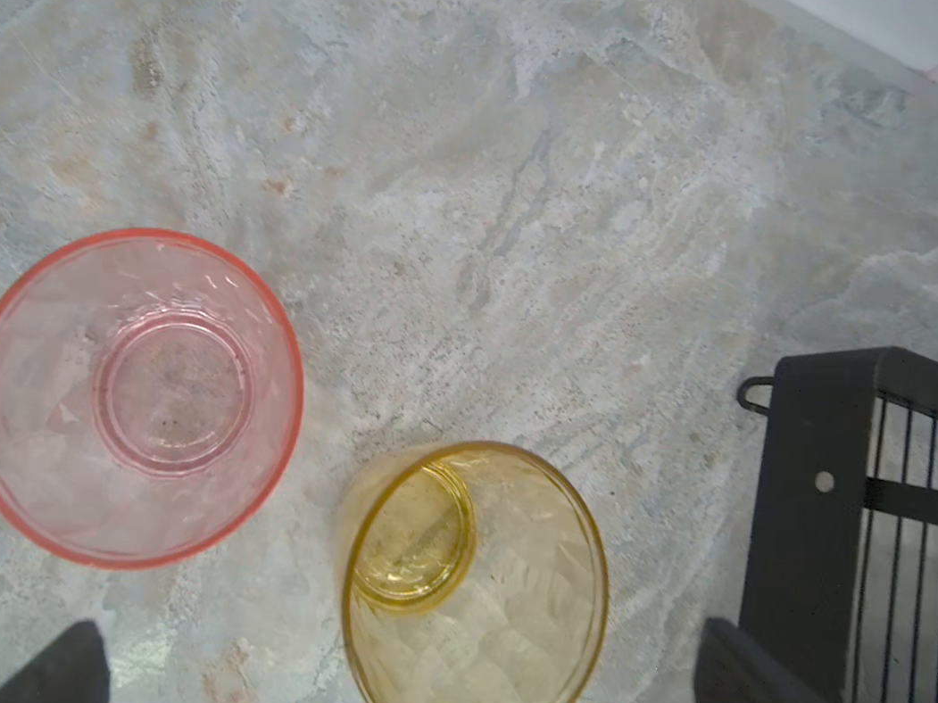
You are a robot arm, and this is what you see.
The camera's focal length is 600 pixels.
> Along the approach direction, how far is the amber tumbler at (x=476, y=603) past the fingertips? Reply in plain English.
122 millimeters ahead.
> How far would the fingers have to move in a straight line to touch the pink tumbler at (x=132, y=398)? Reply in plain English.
183 millimeters away.
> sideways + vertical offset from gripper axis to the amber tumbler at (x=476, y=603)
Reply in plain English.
It's 36 millimeters right and 142 millimeters down.
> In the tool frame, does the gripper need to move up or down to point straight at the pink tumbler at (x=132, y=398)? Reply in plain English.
The gripper should go down.
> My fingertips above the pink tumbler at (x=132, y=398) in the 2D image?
No.
